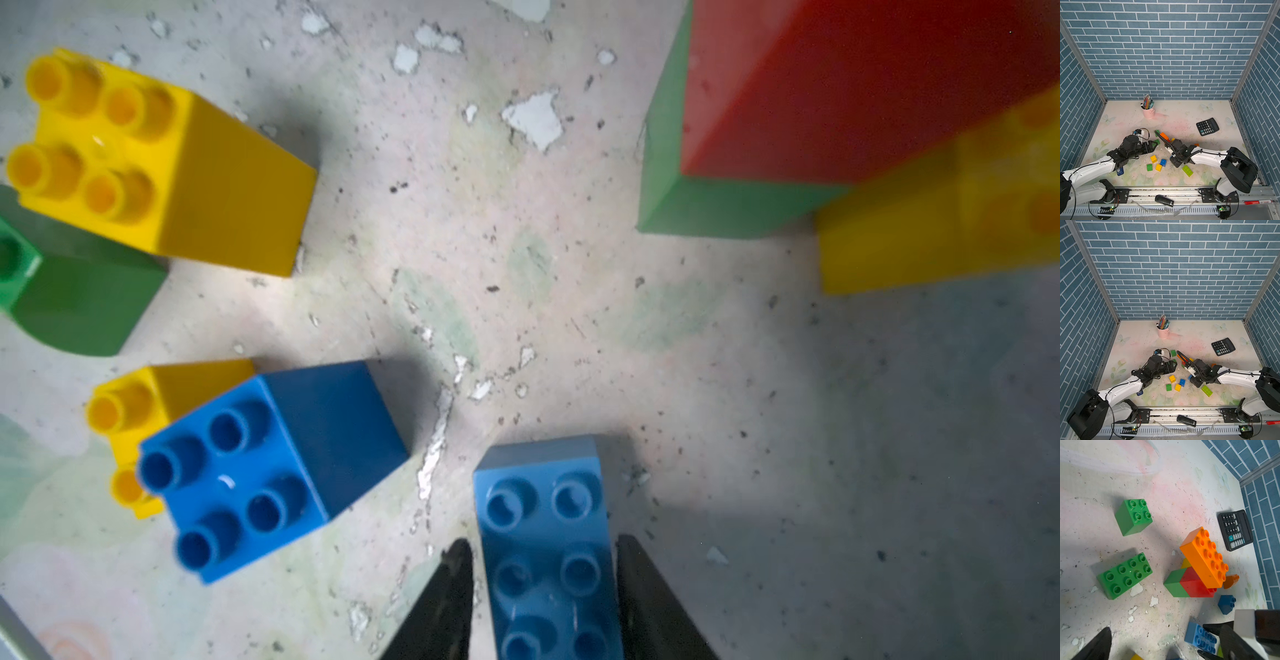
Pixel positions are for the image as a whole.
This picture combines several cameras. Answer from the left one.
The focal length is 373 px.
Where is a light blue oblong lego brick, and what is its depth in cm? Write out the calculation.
Location: (544, 513)
Edges: (485, 564), (611, 546)
Size in pixels = sqrt((611 - 485)^2 + (564 - 546)^2) = 127 px
Actual size: about 3.0 cm
Distance from the camera = focal length * actual size / size in pixels = 373 * 3.0 / 127 = 8.8 cm
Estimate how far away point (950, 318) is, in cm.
10.1
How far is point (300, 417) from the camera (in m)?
0.079
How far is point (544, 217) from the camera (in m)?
0.108
